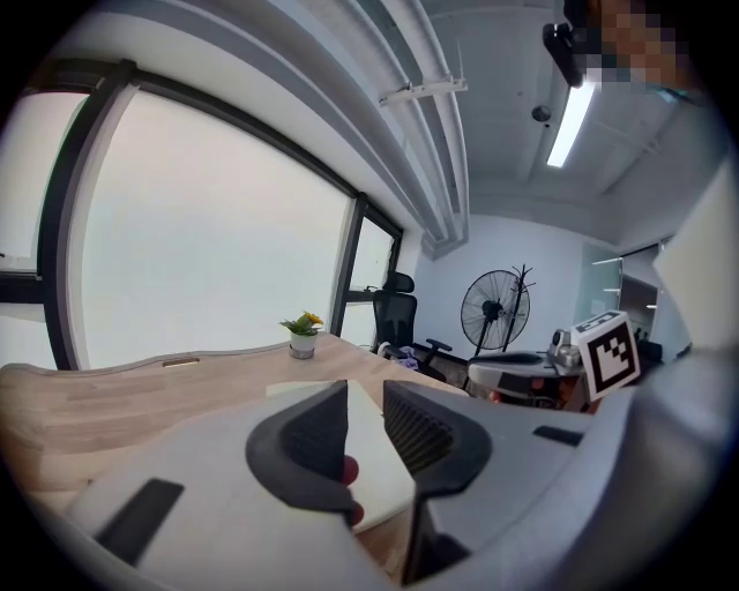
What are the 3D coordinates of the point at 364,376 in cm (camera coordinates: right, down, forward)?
(-1.5, 30.0, 59.6)

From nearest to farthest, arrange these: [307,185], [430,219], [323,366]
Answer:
[323,366]
[307,185]
[430,219]

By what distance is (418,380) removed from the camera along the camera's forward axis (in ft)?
2.087

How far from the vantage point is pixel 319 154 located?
2.944ft

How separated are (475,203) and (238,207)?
343.5 cm

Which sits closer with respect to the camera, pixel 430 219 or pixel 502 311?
pixel 502 311

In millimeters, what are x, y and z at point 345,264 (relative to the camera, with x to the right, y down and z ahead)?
(-188, -247, 1437)

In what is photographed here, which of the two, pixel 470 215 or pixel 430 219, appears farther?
pixel 470 215

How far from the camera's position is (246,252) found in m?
0.813

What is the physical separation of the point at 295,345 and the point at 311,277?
2.362ft

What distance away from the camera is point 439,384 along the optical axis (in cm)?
62.9

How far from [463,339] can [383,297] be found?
201.2 cm

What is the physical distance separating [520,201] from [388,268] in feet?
8.850

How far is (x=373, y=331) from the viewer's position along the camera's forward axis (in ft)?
7.410

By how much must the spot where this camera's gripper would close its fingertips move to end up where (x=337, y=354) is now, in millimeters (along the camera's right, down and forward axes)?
(-141, 211, 620)

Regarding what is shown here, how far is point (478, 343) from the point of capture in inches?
62.94

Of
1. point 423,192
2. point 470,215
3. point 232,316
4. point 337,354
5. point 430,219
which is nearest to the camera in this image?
point 337,354

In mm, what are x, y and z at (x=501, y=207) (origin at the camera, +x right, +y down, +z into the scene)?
(2320, -1521, 2410)

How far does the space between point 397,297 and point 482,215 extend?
2442mm

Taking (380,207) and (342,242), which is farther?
(380,207)

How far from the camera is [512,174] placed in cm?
220.0

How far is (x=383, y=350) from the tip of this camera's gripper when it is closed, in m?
1.082

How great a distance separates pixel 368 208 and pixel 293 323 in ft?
4.235

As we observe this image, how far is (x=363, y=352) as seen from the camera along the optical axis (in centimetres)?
81.0

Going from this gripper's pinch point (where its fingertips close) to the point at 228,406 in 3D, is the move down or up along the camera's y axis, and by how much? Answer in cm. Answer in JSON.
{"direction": "down", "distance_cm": 20.9}

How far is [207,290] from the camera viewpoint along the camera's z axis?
673 mm

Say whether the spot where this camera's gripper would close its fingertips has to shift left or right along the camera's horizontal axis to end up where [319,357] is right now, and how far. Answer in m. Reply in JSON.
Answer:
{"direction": "left", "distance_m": 0.208}
